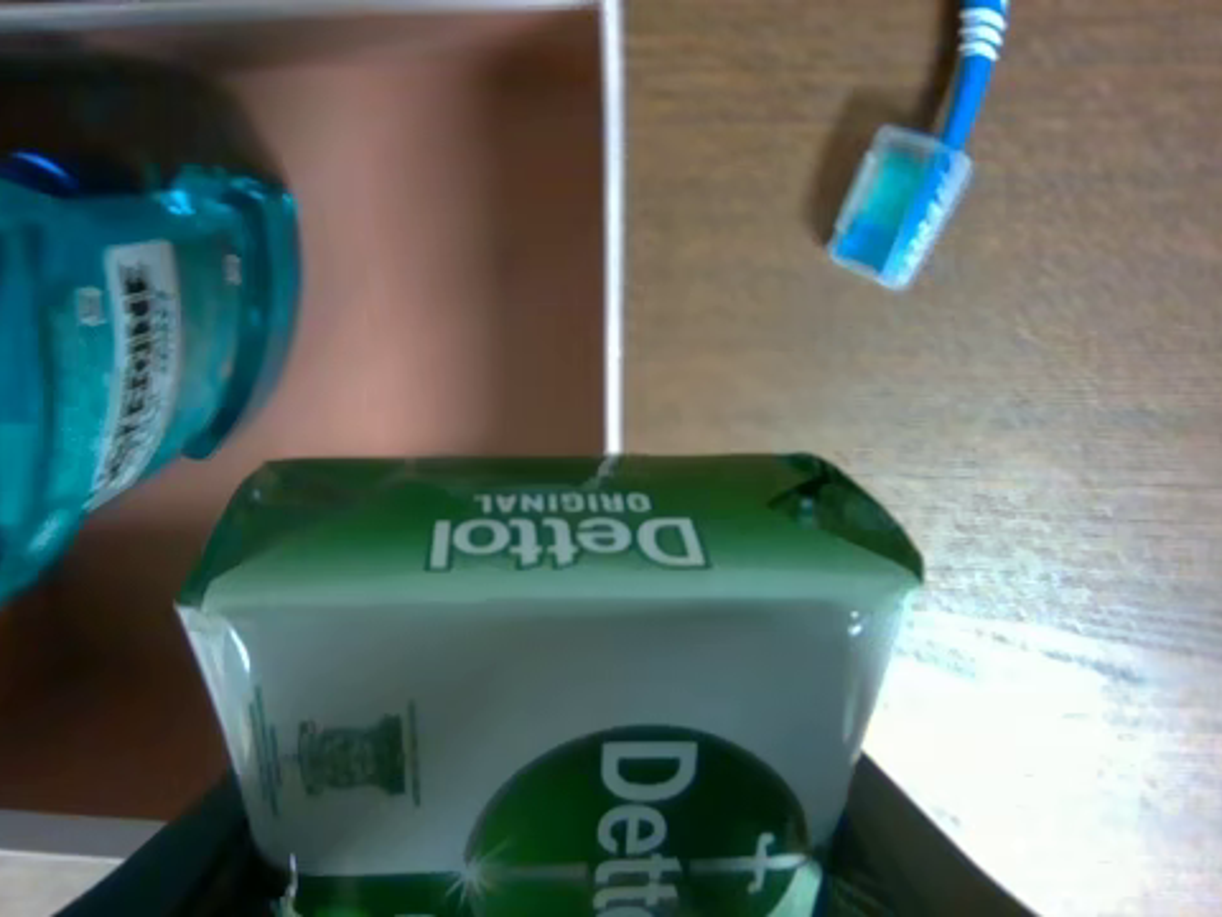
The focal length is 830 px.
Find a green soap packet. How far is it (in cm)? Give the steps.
Pixel: (540, 653)
Opposite edges: (210, 686), (877, 686)
Size in the image = 877 − 210 = 667 px
Physical size ≈ 5.1 cm
Distance from the camera = focal length × physical size / size in the image = 830 × 5.1 / 667 = 6.3 cm
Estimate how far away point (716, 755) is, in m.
0.07
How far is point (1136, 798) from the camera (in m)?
0.28
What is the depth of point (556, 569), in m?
0.06
